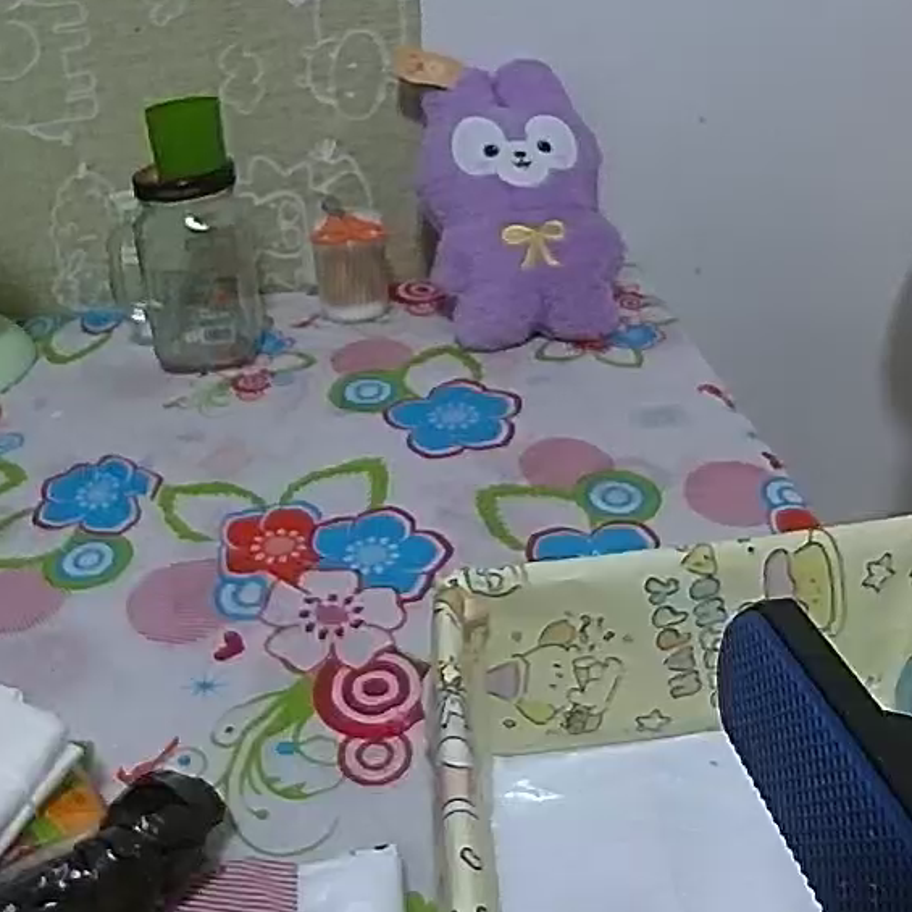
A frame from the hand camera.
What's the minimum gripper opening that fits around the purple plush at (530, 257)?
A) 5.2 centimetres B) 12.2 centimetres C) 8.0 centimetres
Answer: B
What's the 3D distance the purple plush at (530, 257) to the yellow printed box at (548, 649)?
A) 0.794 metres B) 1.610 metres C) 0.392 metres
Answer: C
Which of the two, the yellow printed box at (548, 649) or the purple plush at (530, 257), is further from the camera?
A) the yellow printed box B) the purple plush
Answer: B
